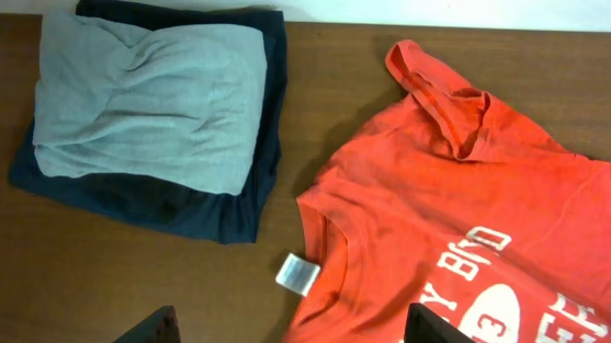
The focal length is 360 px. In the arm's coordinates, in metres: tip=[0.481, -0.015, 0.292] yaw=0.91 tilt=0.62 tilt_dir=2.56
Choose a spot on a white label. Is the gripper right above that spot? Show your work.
White label: at (297, 274)
Spot straight below the gripper: (308, 273)
Offset right in the picture ≈ -0.012 m
Offset up in the picture ≈ -0.001 m
Picture right, in the arm's axes = (cos(yaw), sin(yaw)) = (cos(0.91), sin(0.91)) = (0.614, 0.790)
Picture up, in the arm's axes = (-sin(yaw), cos(yaw)) = (-0.790, 0.614)
Move = offset right · picture right + offset up · picture up = -0.012 · (0.614, 0.790) + (-0.001) · (-0.790, 0.614) = (-0.007, -0.010) m
Goal = tip + move = (0.481, -0.015) + (-0.007, -0.010) = (0.474, -0.025) m
Distance to move = √((-0.007)² + (-0.010)²) = 0.012 m
Lined up (within 0.02 m)? 0.012 < 0.02, so yes
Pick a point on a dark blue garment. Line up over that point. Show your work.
Dark blue garment: at (146, 202)
Spot straight below the gripper: (308, 273)
Offset right in the picture ≈ -0.164 m
Offset up in the picture ≈ 0.071 m
Picture right, in the arm's axes = (cos(yaw), sin(yaw)) = (cos(0.91), sin(0.91)) = (0.614, 0.790)
Picture up, in the arm's axes = (-sin(yaw), cos(yaw)) = (-0.790, 0.614)
Move = offset right · picture right + offset up · picture up = -0.164 · (0.614, 0.790) + 0.071 · (-0.790, 0.614) = (-0.157, -0.086) m
Goal = tip + move = (0.481, -0.015) + (-0.157, -0.086) = (0.324, -0.101) m
Distance to move = √((-0.157)² + (-0.086)²) = 0.179 m
Lined up before the move (within 0.02 m)? 0.179 ≥ 0.02, so no
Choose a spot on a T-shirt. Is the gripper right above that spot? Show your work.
T-shirt: at (471, 223)
Spot straight below the gripper: (308, 273)
Offset right in the picture ≈ 0.177 m
Offset up in the picture ≈ 0.055 m
Picture right, in the arm's axes = (cos(yaw), sin(yaw)) = (cos(0.91), sin(0.91)) = (0.614, 0.790)
Picture up, in the arm's axes = (-sin(yaw), cos(yaw)) = (-0.790, 0.614)
Move = offset right · picture right + offset up · picture up = 0.177 · (0.614, 0.790) + 0.055 · (-0.790, 0.614) = (0.065, 0.174) m
Goal = tip + move = (0.481, -0.015) + (0.065, 0.174) = (0.546, 0.159) m
Distance to move = √(0.065² + 0.174²) = 0.186 m
Lined up (within 0.02 m)? 0.186 ≥ 0.02, so no
